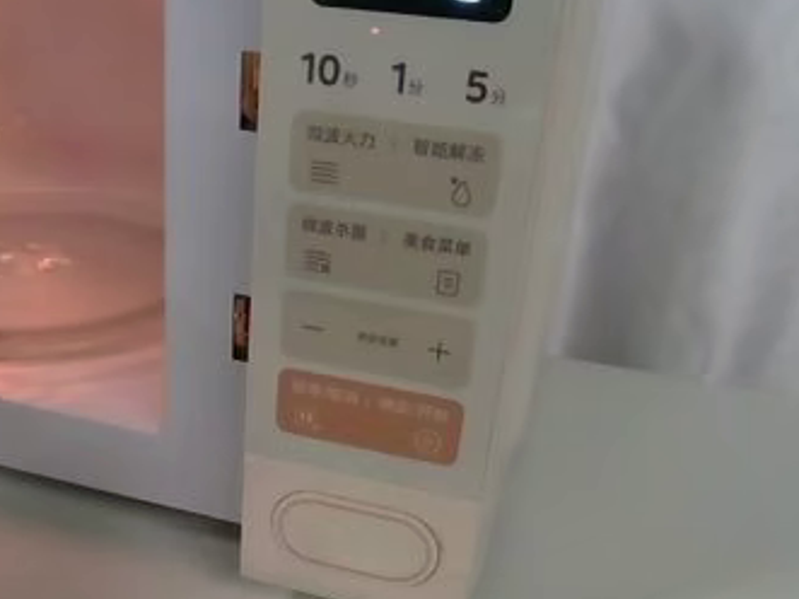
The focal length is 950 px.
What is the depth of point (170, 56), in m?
0.265
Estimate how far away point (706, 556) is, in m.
0.391
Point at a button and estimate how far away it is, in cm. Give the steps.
Pixel: (336, 532)
Opposite edges: (274, 517), (438, 556)
Apparent size = √((438 − 274)² + (556 − 517)²) = 169 px
Real size ≈ 5.6 cm
Distance = focal length × real size / apparent size = 950 × 5.6 / 169 = 31.5 cm
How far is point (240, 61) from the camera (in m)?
0.261
